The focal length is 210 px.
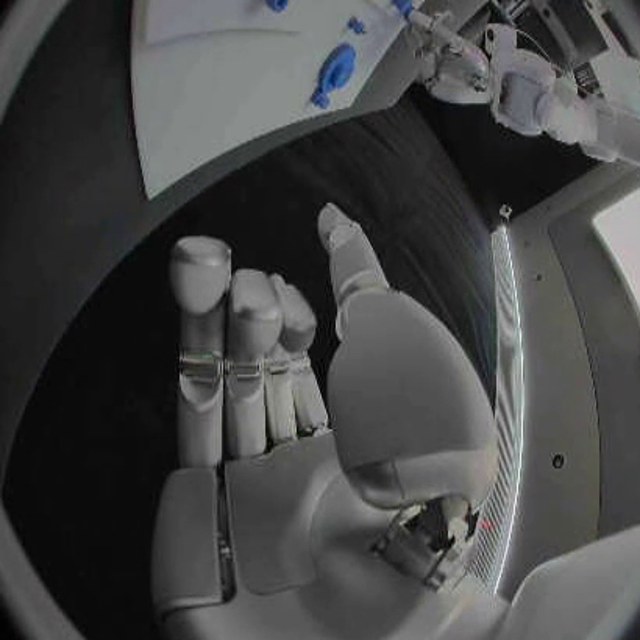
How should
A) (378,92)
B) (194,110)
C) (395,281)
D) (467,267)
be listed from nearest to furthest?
(194,110)
(378,92)
(395,281)
(467,267)

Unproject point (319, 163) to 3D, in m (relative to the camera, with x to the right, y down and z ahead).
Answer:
(-0.008, -0.537, 0.803)

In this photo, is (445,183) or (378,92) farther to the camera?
(445,183)

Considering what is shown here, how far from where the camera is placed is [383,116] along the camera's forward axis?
4.254 feet

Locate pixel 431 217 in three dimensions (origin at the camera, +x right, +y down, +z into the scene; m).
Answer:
(0.761, -0.561, 1.249)

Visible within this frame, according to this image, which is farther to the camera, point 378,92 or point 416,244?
point 416,244

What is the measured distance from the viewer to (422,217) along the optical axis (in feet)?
3.814

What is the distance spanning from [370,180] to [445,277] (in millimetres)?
659

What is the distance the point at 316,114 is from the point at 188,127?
226 mm

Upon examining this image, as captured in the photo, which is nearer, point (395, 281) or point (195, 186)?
point (195, 186)

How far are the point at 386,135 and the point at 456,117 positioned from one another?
1656 millimetres

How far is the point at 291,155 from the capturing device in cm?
73.3

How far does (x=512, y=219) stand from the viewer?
75.20 inches

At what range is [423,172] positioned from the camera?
140.2 cm

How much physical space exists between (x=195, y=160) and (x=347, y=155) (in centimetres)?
96.7

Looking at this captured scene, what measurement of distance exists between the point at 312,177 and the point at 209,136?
70.3 centimetres

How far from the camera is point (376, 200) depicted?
3.103ft

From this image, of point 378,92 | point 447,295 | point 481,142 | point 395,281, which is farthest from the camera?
point 481,142

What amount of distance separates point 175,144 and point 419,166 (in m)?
1.776

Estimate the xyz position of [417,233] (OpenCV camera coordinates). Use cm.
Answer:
(55.5, -39.6, 108.1)

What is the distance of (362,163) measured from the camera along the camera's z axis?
970mm

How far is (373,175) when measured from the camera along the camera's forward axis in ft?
3.251

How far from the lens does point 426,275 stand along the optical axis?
1028 mm
